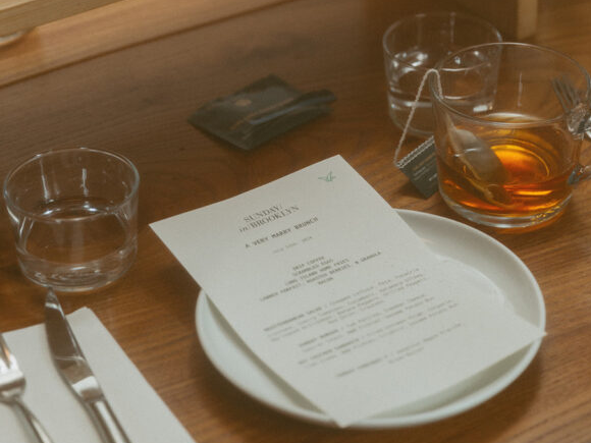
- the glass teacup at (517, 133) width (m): 0.09
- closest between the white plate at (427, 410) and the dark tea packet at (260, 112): white plate
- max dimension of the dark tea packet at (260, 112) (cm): 8
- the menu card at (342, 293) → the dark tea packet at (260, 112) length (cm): 17
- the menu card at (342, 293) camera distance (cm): 89
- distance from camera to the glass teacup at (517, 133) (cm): 96
